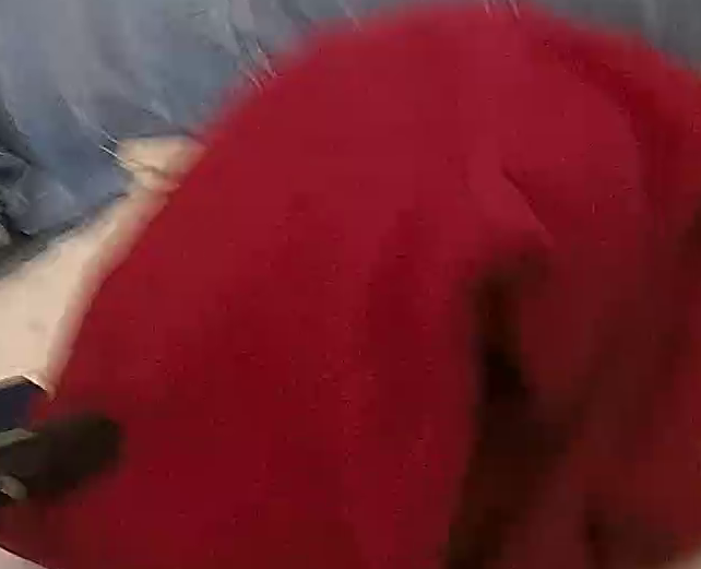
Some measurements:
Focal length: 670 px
Prompt: Would you say point (0, 209) lies more than 50 inches from where the camera is?
Response: nope

Prompt: Would you say point (624, 519) lies more than 3 inches from where the camera is?
Response: yep

Prompt: Would you say point (275, 23) lies more than 28 inches from where the camera is?
Response: nope

Prompt: Would you say point (675, 462) lies more than 3.3 inches from where the camera is?
Response: yep

